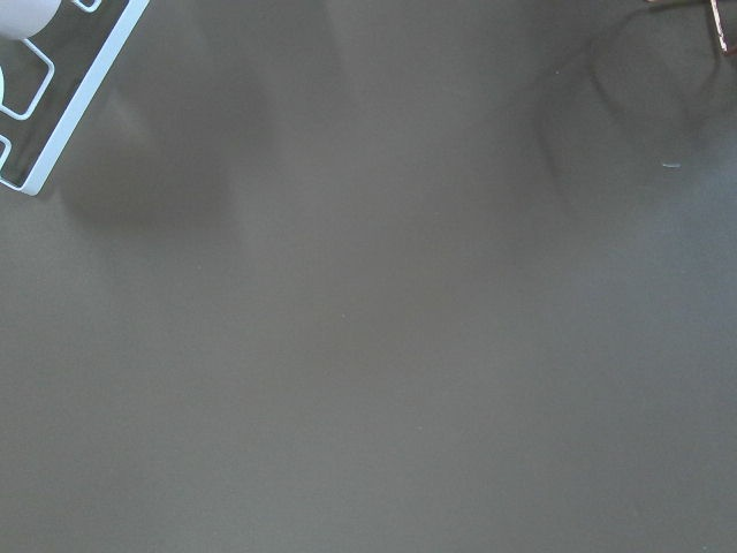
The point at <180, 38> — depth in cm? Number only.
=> 36.3
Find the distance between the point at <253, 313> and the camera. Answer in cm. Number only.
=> 33.8
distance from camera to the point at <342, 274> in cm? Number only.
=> 33.6
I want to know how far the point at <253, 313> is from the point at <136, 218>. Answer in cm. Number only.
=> 10.2
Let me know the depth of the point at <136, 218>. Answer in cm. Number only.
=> 35.2
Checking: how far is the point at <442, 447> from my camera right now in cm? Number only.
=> 31.9
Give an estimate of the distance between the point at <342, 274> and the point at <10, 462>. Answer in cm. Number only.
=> 24.5
